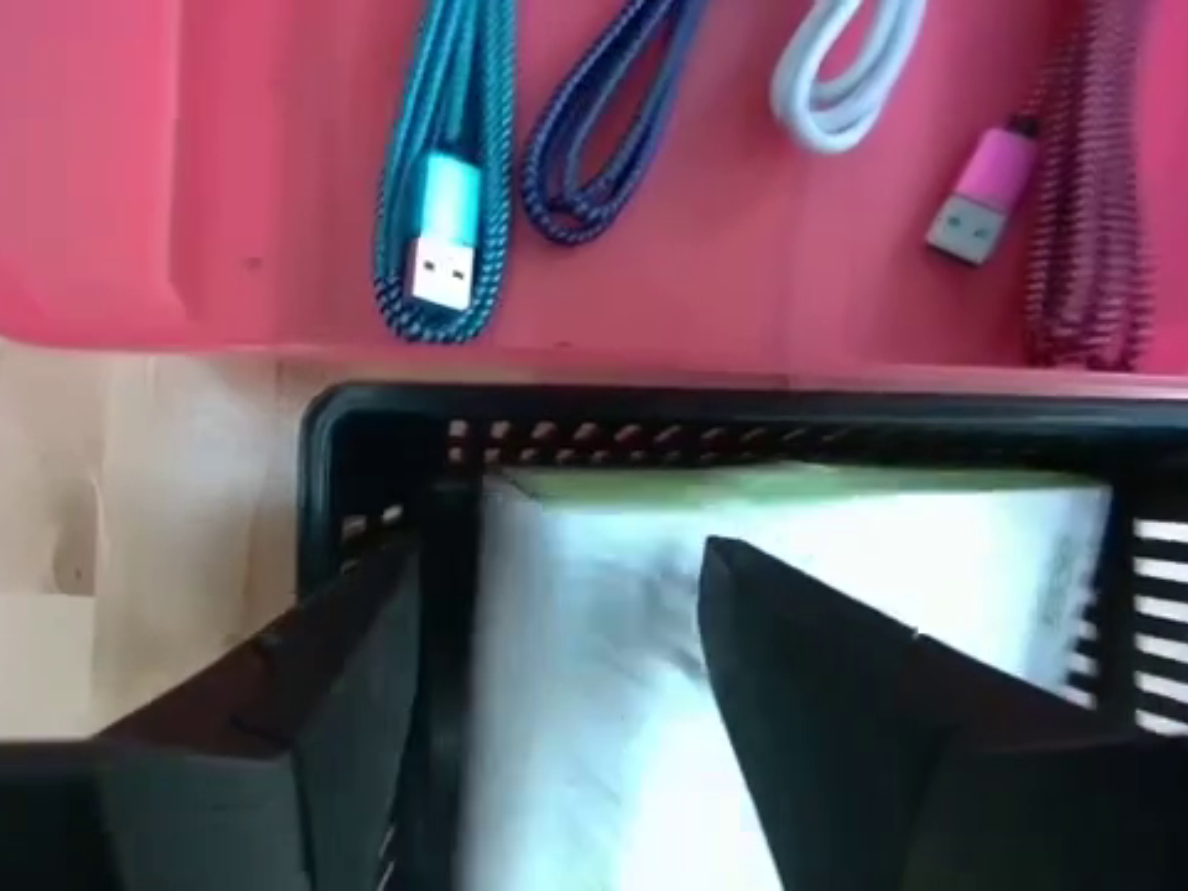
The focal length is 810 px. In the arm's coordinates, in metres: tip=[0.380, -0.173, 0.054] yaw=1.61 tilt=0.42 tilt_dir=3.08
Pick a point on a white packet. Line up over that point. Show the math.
White packet: at (575, 617)
Going straight down, the gripper lands at: (577, 580)
Offset right in the picture ≈ 0.000 m
Offset up in the picture ≈ -0.005 m
Picture right, in the arm's axes = (cos(yaw), sin(yaw)) = (cos(1.61), sin(1.61)) = (-0.039, 0.999)
Picture up, in the arm's axes = (-sin(yaw), cos(yaw)) = (-0.999, -0.039)
Move = offset right × picture right + offset up × picture up = 0.000 × (-0.039, 0.999) + (-0.005) × (-0.999, -0.039) = (0.005, 0.000) m
Goal = tip + move = (0.380, -0.173) + (0.005, 0.000) = (0.385, -0.173) m
Length of the move = √(0.005² + 0.000²) = 0.005 m
Already lined up (within 0.02 m)? 0.005 < 0.02, so yes
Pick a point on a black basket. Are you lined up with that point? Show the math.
Black basket: at (360, 444)
Going straight down, the gripper lands at: (577, 580)
Offset right in the picture ≈ -0.031 m
Offset up in the picture ≈ 0.018 m
Picture right, in the arm's axes = (cos(yaw), sin(yaw)) = (cos(1.61), sin(1.61)) = (-0.039, 0.999)
Picture up, in the arm's axes = (-sin(yaw), cos(yaw)) = (-0.999, -0.039)
Move = offset right × picture right + offset up × picture up = -0.031 × (-0.039, 0.999) + 0.018 × (-0.999, -0.039) = (-0.017, -0.032) m
Goal = tip + move = (0.380, -0.173) + (-0.017, -0.032) = (0.363, -0.205) m
Length of the move = √((-0.017)² + (-0.032)²) = 0.036 m
Lined up (within 0.02 m)? 0.036 ≥ 0.02, so no
